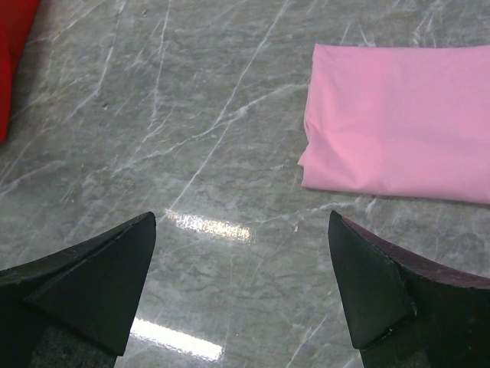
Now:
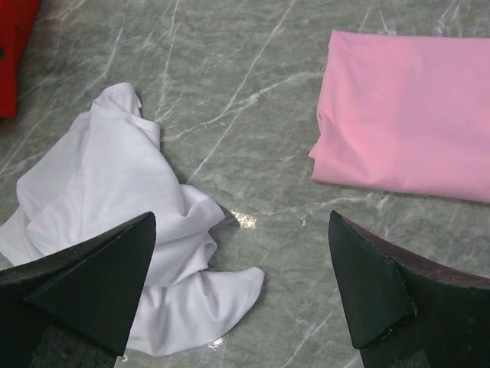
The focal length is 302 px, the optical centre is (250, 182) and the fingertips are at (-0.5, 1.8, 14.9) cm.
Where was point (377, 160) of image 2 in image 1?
[364, 166]
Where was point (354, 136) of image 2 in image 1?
[340, 143]
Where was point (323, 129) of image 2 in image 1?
[311, 138]
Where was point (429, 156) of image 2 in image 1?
[412, 159]
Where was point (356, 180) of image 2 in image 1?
[344, 185]
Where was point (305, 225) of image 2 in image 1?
[298, 231]
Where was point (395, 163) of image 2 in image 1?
[380, 168]
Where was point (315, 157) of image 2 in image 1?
[304, 165]
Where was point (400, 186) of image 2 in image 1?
[386, 190]
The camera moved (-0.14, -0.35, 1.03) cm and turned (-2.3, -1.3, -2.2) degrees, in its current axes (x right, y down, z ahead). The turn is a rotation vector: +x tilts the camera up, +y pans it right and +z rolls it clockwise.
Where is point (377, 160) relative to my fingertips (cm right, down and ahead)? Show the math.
In image 1: (364, 166)
Lens distortion: small
Without the rotation = (364, 166) rotated by (2.3, 1.3, 2.2) degrees = (373, 158)
Parallax in x = 373 - 377 = -4 px, too small to triangulate
Depth: about 33.3 cm
Right of the camera = (x - centre x) * depth / focal length = (377 - 250) * 33.3 / 302 = 14.0 cm
Down from the camera = (y - centre y) * depth / focal length = (160 - 182) * 33.3 / 302 = -2.4 cm
From the fingertips = (right, down, depth) - fingertips = (14.0, -2.4, 33.3) - (-0.5, 1.8, 14.9) = (14.5, -4.2, 18.4) cm
Would the fingertips close on that exact spot? no
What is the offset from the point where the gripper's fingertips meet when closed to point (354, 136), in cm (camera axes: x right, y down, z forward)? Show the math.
In image 1: (340, 143)
Lens distortion: small
Without the rotation = (340, 143) rotated by (2.3, 1.3, 2.2) degrees = (350, 134)
Parallax in x = 350 - 354 = -4 px, too small to triangulate
Depth: about 34.9 cm
Right of the camera = (x - centre x) * depth / focal length = (354 - 250) * 34.9 / 302 = 12.0 cm
Down from the camera = (y - centre y) * depth / focal length = (136 - 182) * 34.9 / 302 = -5.3 cm
From the fingertips = (right, down, depth) - fingertips = (12.0, -5.3, 34.9) - (-0.5, 1.8, 14.9) = (12.5, -7.1, 20.0) cm
Would the fingertips close on that exact spot? no
